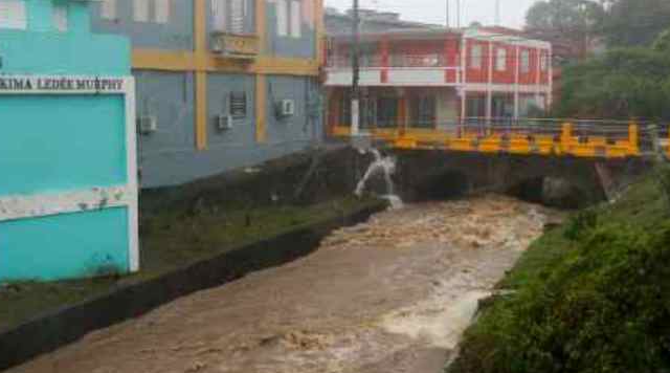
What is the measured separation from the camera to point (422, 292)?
20326 millimetres

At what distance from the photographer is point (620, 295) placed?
27.9 feet

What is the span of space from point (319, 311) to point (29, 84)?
6580 millimetres

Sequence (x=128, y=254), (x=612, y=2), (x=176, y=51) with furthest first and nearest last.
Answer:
(x=612, y=2) → (x=176, y=51) → (x=128, y=254)

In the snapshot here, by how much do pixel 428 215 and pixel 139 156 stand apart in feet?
31.1

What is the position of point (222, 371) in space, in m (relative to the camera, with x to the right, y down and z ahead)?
(-1.66, 2.72, 14.66)

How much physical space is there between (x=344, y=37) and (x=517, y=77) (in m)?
8.05

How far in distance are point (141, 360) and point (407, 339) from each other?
433 centimetres

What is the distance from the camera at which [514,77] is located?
44962mm

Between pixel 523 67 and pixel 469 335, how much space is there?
1346 inches

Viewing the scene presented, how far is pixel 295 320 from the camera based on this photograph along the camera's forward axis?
17.8 metres

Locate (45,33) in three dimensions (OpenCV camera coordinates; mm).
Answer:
(-5122, -2711, 17843)

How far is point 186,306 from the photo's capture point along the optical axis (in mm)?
19119

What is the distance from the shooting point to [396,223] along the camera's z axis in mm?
30156

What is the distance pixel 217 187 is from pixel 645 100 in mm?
20548

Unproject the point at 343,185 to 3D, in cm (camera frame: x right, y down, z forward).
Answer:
(30, -1, 3326)

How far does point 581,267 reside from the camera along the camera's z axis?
10151mm

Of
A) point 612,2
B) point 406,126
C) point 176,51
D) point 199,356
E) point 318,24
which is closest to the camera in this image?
point 199,356

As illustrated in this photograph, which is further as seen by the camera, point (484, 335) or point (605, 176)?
point (605, 176)

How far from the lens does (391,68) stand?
41839 mm

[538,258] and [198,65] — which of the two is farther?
[198,65]

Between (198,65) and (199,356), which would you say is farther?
(198,65)

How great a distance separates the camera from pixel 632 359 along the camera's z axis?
309 inches
